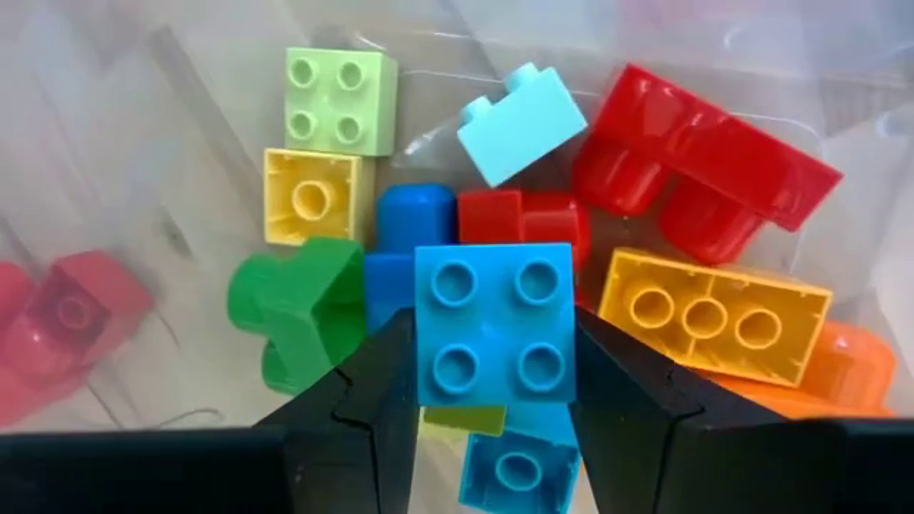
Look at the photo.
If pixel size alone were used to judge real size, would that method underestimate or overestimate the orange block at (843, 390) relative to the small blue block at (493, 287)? underestimate
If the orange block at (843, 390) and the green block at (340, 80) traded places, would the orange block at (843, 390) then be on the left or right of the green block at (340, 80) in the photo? left
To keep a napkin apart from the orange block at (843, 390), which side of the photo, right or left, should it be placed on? left
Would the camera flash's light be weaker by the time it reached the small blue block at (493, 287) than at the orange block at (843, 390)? no
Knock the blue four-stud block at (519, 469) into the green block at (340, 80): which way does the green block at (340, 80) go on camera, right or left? left
